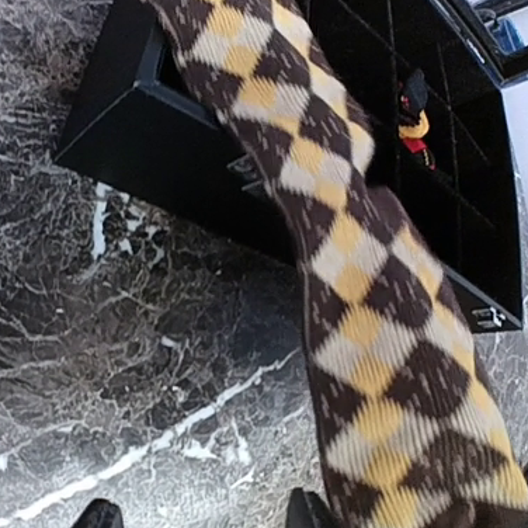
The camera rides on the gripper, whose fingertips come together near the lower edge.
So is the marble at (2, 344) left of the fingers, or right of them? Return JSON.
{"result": "left"}
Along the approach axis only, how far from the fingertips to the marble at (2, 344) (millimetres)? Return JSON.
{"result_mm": 87}
